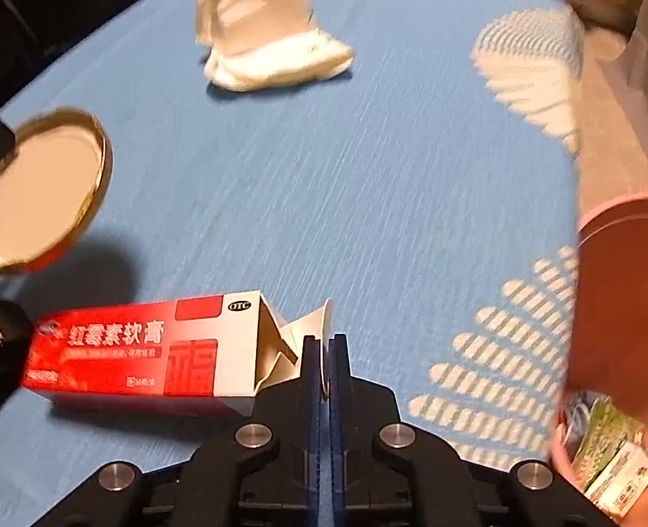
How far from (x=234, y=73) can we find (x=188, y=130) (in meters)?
0.057

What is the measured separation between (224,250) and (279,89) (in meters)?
0.131

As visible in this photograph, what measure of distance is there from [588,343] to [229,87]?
1.231ft

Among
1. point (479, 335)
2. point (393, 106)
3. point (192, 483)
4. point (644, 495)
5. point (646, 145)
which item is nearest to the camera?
point (192, 483)

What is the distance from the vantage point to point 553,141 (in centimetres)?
22.1

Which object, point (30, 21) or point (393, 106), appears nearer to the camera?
point (393, 106)

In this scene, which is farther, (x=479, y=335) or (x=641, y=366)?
(x=641, y=366)

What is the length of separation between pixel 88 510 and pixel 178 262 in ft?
0.502

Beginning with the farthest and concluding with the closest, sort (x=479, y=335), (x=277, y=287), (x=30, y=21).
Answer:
1. (x=30, y=21)
2. (x=277, y=287)
3. (x=479, y=335)

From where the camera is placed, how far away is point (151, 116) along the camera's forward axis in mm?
273

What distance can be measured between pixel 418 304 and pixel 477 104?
14.6 centimetres

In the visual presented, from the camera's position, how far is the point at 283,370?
13.3 centimetres

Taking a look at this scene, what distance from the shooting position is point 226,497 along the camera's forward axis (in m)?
0.064

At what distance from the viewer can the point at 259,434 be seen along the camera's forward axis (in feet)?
0.260

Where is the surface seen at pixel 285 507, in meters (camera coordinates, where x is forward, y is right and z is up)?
(0.066, -0.006, -0.041)

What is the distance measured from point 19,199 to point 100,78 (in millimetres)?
218

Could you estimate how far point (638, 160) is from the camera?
638 millimetres

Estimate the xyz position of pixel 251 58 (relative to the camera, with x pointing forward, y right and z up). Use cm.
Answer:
(29.6, -5.3, 15.0)

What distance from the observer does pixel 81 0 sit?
0.505 meters

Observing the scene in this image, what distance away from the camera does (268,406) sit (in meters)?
0.092

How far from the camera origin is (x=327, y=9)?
34.8cm

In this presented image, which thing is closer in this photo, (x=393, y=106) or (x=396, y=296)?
(x=396, y=296)

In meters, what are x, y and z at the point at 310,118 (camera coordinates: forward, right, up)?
(0.253, -0.008, 0.086)
